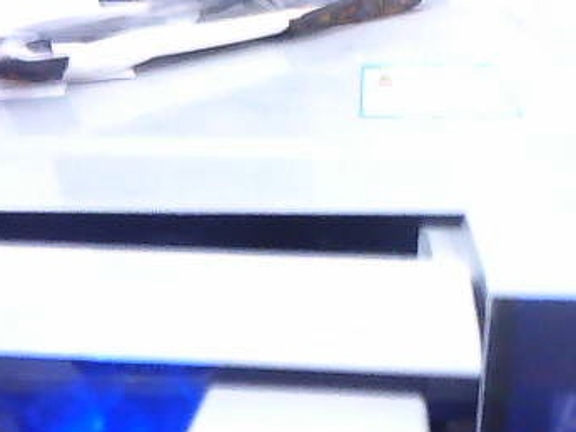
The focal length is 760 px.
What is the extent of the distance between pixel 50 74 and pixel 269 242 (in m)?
0.121

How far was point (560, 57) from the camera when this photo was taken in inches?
10.59

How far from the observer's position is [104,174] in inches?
6.80

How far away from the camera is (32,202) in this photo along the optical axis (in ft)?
0.526

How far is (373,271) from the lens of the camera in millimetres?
136

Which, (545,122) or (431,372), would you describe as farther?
(545,122)

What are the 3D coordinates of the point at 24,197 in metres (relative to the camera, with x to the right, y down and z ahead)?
(-0.055, -0.004, 0.162)

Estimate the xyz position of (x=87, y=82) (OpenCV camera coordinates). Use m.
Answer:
(-0.064, -0.042, 0.247)

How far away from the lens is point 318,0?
12.70 inches

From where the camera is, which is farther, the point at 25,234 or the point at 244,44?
the point at 244,44

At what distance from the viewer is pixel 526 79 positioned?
0.793 feet

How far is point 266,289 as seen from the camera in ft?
0.434

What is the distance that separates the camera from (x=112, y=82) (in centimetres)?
24.6

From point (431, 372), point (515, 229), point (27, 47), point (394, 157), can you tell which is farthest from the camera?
point (27, 47)

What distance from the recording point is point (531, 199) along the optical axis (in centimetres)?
15.5

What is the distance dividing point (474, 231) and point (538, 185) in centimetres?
2.7

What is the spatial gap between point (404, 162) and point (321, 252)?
0.034m

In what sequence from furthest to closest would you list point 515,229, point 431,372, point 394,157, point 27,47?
point 27,47 → point 394,157 → point 515,229 → point 431,372

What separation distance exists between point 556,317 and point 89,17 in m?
0.248

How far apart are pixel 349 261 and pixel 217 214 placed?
0.031m

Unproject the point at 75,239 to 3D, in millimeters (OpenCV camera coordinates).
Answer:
(-44, 5, 160)

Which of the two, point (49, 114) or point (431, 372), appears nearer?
point (431, 372)
